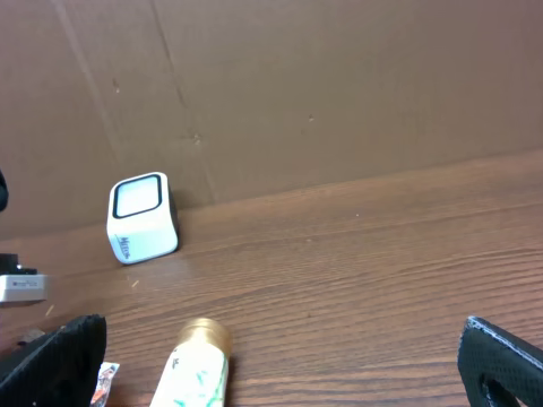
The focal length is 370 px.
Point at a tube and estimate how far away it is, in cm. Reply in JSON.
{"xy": [194, 380], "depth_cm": 26.6}
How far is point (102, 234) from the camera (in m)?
0.648
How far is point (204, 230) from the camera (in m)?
0.581
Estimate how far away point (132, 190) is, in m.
0.560
